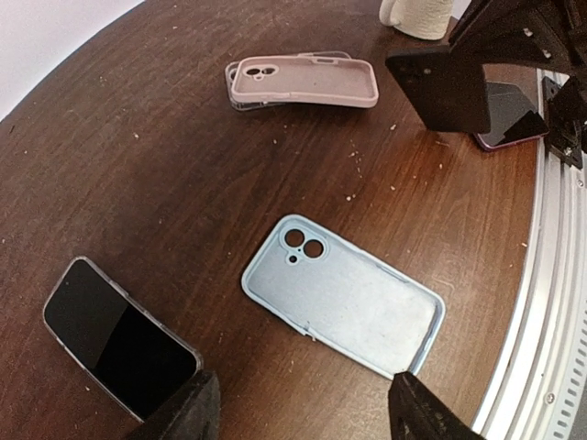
(1) distance point (185, 326) and point (384, 69)
(Unit: centimeters) A rough figure will do. Just the number.
Solution: 36
(2) Compute the depth of point (310, 335) in camera coordinates. (Unit: centimeters) A rough figure will do. Just the number.
Solution: 22
(3) Estimate the distance between the camera and point (384, 69). (Unit: centimeters) A rough figure will do. Just the number.
Solution: 34
(4) Could you estimate how far point (452, 139) is from the camera (centimeters)? A rough figure will do. Just the number.
Solution: 30
(5) Identify whichever of point (130, 240) and point (387, 28) lies farther from the camera.
Solution: point (387, 28)
(6) Distance of point (307, 135) from the lens (centimeters)? A rough figure will do. Just the number.
Solution: 29
(7) Looking at this photo, what's the depth of point (185, 326) (centimeters)? A rough figure will do. Just the number.
Solution: 22
